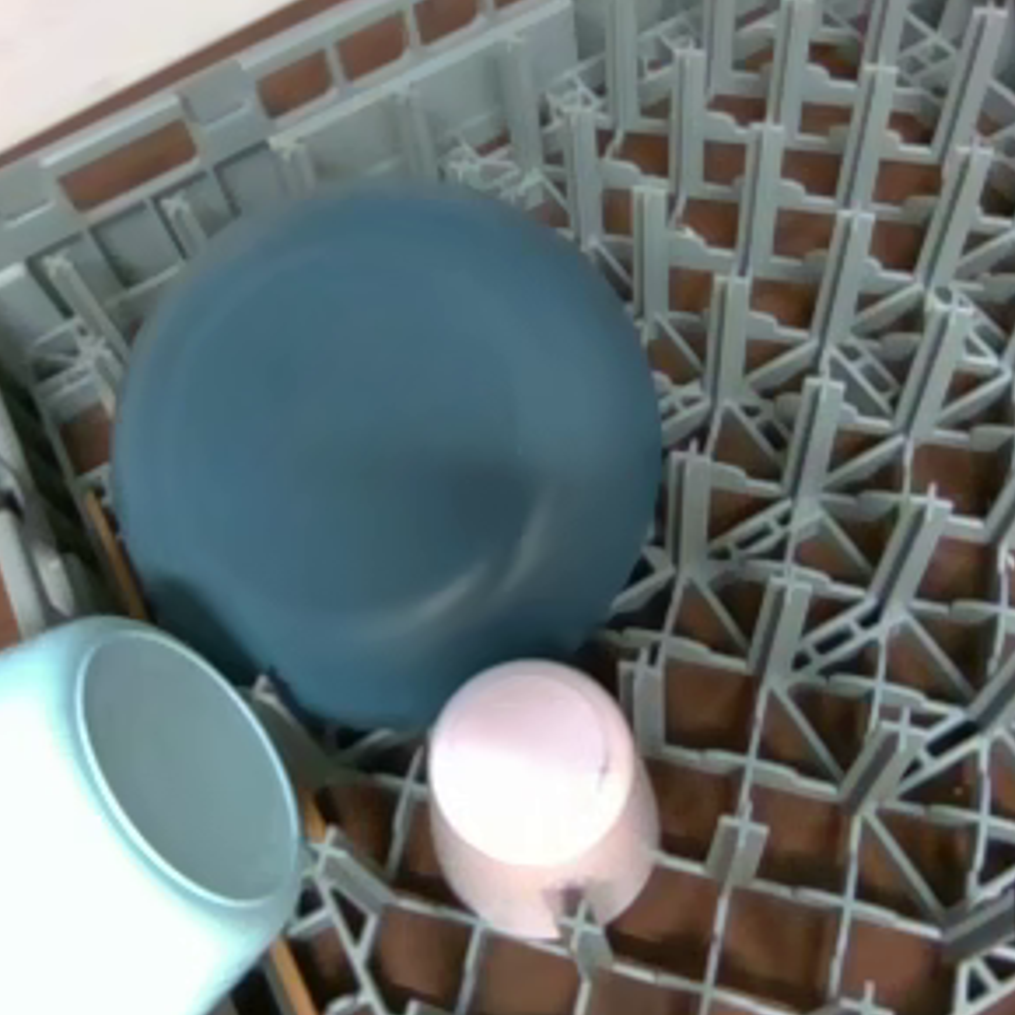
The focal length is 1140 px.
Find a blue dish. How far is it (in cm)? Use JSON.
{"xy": [379, 439], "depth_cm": 36.1}
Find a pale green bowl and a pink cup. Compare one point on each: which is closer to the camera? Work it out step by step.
Pale green bowl: at (103, 845), depth: about 25.9 cm
Pink cup: at (537, 792), depth: about 30.6 cm
Comparison: 25.9 < 30.6
Answer: pale green bowl
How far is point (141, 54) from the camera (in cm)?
63.3
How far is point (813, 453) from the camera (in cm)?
42.5
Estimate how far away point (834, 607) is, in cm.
41.9
